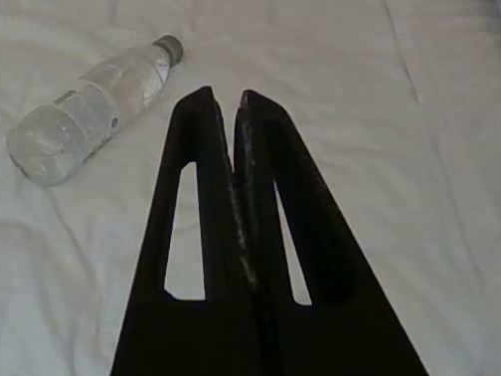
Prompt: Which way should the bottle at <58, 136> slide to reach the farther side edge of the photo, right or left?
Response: Right

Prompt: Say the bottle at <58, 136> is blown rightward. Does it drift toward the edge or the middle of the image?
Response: The middle

